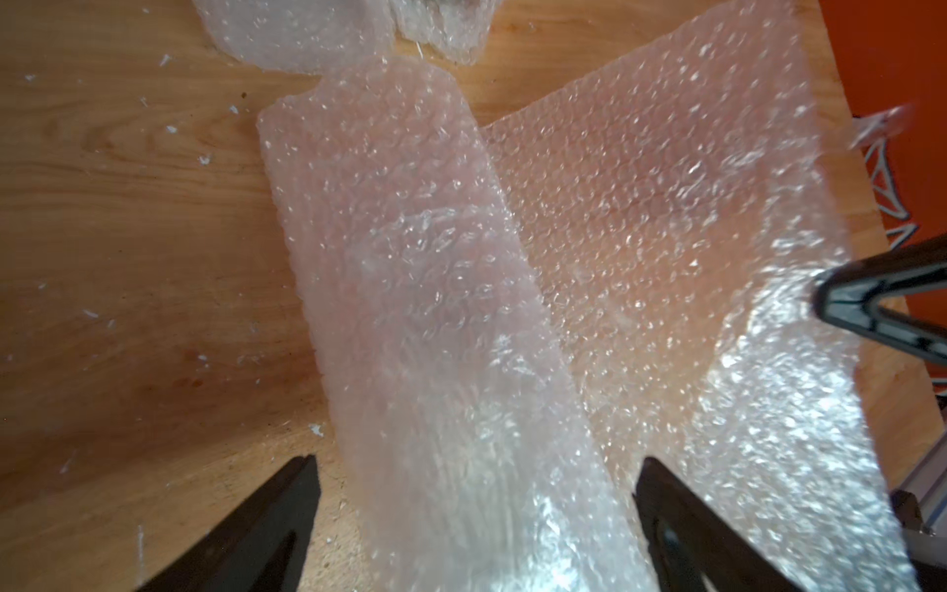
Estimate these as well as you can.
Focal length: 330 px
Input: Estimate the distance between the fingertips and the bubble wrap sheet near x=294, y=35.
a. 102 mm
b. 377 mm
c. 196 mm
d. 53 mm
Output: c.
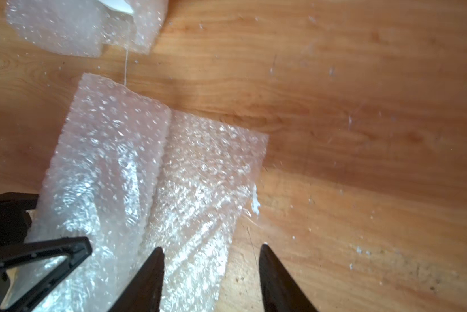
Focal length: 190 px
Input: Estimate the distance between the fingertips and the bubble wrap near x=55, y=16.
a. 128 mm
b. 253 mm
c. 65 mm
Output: b.
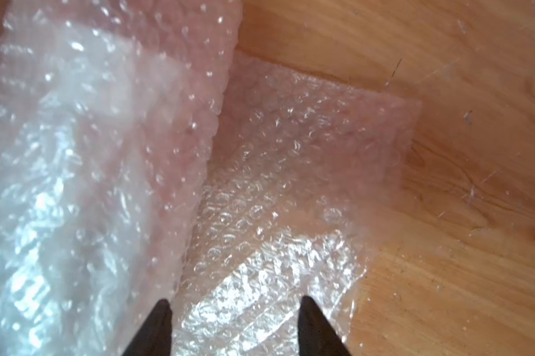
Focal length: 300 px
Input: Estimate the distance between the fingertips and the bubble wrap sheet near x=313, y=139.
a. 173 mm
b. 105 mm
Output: b.
